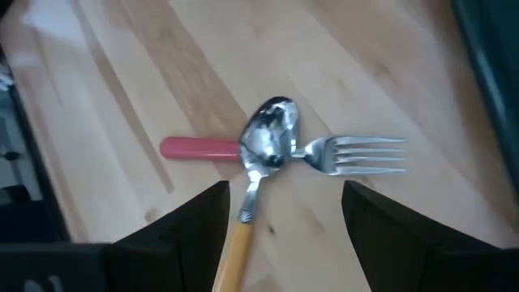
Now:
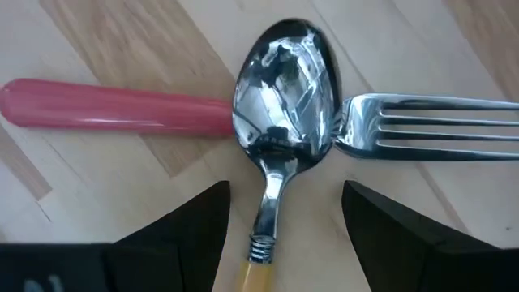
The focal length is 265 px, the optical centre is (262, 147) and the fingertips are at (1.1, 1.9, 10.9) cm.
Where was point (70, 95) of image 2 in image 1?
[185, 143]
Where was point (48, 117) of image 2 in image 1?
[177, 154]
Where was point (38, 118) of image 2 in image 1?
[173, 154]
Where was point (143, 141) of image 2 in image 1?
[214, 165]
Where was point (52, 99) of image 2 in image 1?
[178, 146]
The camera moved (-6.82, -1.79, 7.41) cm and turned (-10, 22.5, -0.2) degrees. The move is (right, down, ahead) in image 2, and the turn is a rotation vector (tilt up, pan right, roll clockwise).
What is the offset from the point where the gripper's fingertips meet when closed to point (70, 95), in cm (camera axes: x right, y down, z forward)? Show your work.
In image 1: (185, 143)
Lens distortion: small, but the point shifts too little to triangulate reliably
Depth ≈ 9.5 cm
Right of the camera = (x - centre x) · depth / focal length = (70 - 262) · 9.5 / 265 = -6.9 cm
Down from the camera = (y - centre y) · depth / focal length = (95 - 147) · 9.5 / 265 = -1.9 cm
Offset = (right, down, depth) - fingertips = (-6.9, -1.9, 9.5) - (1.1, 1.9, 10.9) = (-8.0, -3.8, -1.4) cm
Would closing now pinch that exact spot? no
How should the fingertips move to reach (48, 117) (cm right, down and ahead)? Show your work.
In image 1: (177, 154)
Lens distortion: small, but the point shifts too little to triangulate reliably
Depth ≈ 9.6 cm
Right of the camera ≈ -7.9 cm
Down from the camera ≈ -1.1 cm
Offset = (right, down, depth) - fingertips = (-7.9, -1.1, 9.6) - (1.1, 1.9, 10.9) = (-9.0, -3.0, -1.3) cm
Would closing now pinch that exact spot? no
